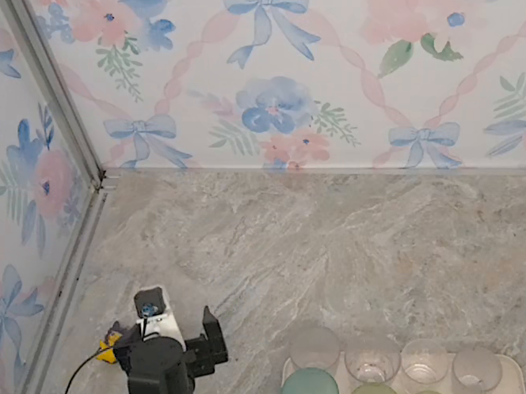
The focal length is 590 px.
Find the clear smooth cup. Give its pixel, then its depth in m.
(376, 358), 0.909 m
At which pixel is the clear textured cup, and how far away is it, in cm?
(318, 350), 94.7 cm
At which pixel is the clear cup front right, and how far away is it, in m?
(518, 323), 1.021 m
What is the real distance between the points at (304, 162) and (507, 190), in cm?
43.1
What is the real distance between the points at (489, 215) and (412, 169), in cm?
20.4
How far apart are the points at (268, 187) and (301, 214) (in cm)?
10.1
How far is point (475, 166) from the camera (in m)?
1.289
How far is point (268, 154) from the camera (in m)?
1.254
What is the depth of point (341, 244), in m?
1.131
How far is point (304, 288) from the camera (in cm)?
106.4
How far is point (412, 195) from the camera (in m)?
1.214
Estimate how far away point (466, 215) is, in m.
1.184
